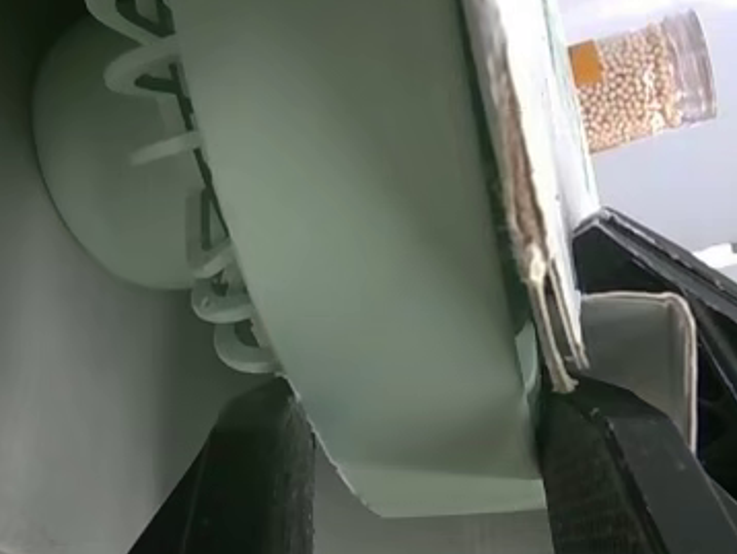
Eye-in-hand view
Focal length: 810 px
Question: From where this photo was taken, how far away is the spot @ x=342, y=237? Report lengths in meters. Answer in JSON.
Answer: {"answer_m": 0.072}

Question: At what distance from the camera does pixel x=404, y=386 appear? Report lengths in meters. Answer in JSON.
Answer: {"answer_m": 0.081}

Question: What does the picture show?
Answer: It shows a close-up of black gripper fingers around a pale green object, with a clear jar of small beige balls at the upper right.

Question: Checking: how far is pixel x=546, y=472 from my camera right now? Report lengths in meters. Answer in JSON.
Answer: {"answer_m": 0.089}

Question: Looking at this photo, what's the depth of pixel x=285, y=371? Report lengths in meters. Answer in JSON.
Answer: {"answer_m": 0.086}

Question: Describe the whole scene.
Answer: Two black gripper fingers sit at the bottom, on either side of a smooth pale green object with loop-like pieces along its left edge. To its right are the worn edge of a white board-like item, some black and grey items, and a clear jar of small beige balls with an orange label. A rounded pale shape lies in the shadow at the upper left, and the surface around it is grey.

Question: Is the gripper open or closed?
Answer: The gripper is partly open, with its black fingers spread apart on either side of a pale green object.

